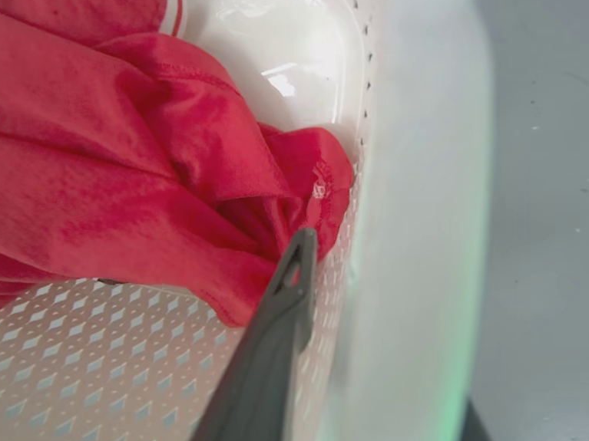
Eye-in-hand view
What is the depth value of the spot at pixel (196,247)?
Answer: 6.9 inches
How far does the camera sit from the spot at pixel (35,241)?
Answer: 6.6 inches
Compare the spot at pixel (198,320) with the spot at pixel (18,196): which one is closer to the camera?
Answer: the spot at pixel (18,196)
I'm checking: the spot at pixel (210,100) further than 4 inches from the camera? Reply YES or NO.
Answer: YES
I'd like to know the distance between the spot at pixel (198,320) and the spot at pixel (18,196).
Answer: 3.9 inches
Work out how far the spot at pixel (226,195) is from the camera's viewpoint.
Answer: 7.4 inches
